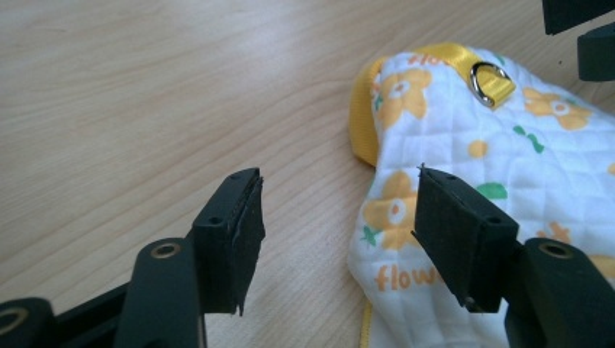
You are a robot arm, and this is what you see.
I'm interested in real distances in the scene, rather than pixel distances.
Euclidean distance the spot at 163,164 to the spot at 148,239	0.043 meters
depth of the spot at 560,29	0.167 meters
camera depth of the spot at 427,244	0.089 meters
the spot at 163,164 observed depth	0.173 meters
